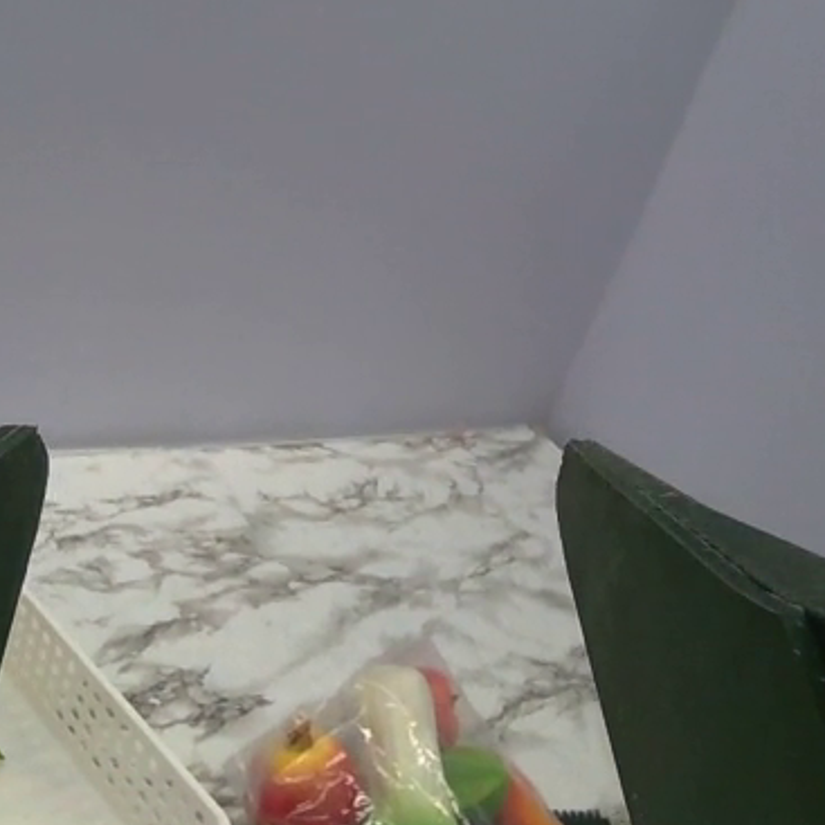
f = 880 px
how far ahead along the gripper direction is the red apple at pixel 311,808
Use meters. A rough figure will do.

Something like 0.04 meters.

